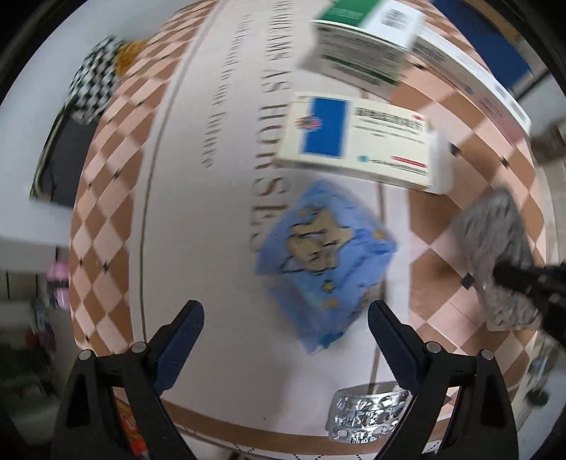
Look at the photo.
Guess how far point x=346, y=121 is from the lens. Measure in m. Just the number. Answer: 0.155
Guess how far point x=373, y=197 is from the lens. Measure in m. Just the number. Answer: 0.156
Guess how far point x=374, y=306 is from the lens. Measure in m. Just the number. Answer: 0.103
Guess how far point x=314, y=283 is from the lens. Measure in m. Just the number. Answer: 0.147
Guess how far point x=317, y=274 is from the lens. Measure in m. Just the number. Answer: 0.147
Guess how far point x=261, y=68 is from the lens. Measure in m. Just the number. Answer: 0.191
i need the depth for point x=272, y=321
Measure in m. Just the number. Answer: 0.158
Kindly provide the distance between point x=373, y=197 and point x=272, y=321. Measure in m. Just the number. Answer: 0.124
